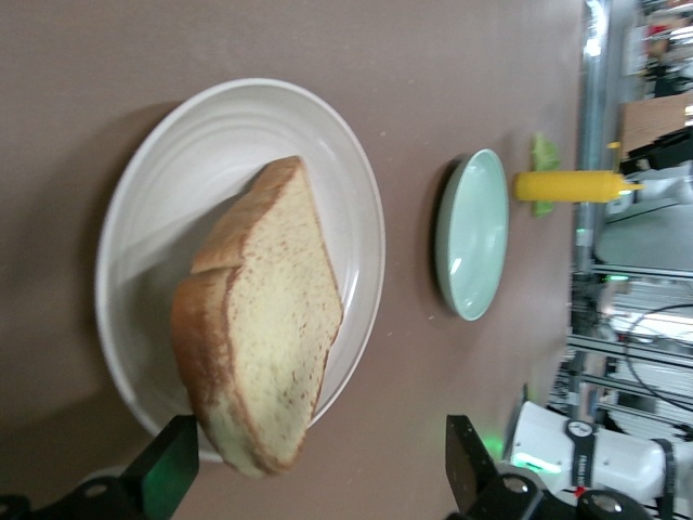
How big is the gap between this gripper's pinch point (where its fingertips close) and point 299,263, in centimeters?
7.7

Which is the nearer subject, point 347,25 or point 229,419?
point 229,419

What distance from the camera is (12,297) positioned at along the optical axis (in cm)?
15.2

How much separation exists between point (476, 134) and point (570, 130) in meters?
0.76

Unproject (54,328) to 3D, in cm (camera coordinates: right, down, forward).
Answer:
(-11.7, 2.5, 16.5)

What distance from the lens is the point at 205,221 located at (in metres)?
0.21

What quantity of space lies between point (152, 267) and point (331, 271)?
9.8 cm

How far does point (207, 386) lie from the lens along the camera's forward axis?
152 mm

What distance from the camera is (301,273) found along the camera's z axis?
20.8 centimetres

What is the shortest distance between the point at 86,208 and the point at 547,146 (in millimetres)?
880

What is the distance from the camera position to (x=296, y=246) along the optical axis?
0.21m

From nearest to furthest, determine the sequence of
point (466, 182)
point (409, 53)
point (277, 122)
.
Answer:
point (277, 122) < point (409, 53) < point (466, 182)

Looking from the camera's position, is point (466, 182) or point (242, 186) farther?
point (466, 182)

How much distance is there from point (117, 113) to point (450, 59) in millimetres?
376

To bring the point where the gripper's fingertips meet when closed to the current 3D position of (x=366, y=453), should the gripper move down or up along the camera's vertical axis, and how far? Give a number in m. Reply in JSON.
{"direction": "down", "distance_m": 0.109}

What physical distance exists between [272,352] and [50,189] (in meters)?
0.11

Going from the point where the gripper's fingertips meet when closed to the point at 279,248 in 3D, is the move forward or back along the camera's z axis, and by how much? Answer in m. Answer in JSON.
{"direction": "forward", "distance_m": 0.027}

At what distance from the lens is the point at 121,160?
179 mm

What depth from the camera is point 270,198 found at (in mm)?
195

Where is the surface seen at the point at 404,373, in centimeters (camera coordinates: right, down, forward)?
(5.6, 11.1, 42.9)

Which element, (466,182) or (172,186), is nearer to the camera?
(172,186)

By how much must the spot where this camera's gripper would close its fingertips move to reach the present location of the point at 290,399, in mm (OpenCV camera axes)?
(-16, -2, 23)

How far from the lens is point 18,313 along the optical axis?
15.4cm

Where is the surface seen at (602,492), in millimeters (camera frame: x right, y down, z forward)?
(60, 54, 99)

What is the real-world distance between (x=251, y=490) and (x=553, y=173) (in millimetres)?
660

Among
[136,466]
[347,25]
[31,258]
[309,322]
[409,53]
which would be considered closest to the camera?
[136,466]

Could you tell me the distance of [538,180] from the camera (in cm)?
70.1
